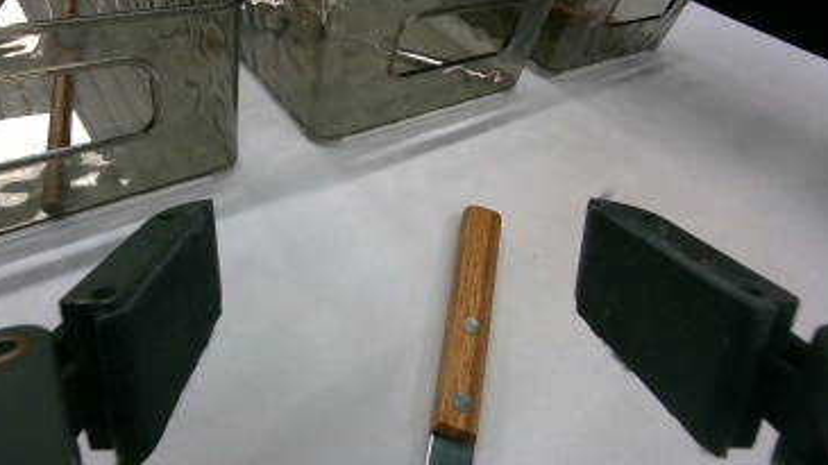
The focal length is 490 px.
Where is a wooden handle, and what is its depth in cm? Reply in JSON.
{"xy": [454, 416], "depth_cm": 14.4}
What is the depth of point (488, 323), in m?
0.171
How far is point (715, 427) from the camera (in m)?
0.068
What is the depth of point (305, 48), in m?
0.216
